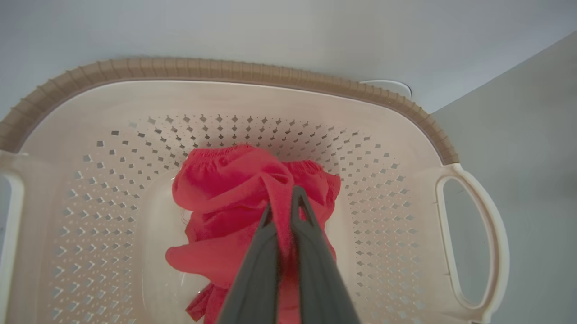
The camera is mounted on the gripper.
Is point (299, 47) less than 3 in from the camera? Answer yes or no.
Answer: no
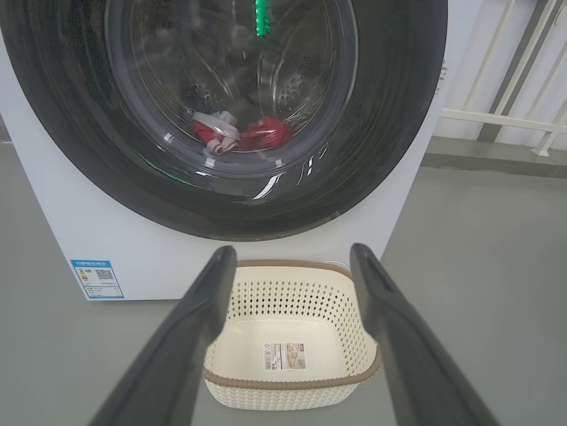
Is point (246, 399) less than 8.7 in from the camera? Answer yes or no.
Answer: no
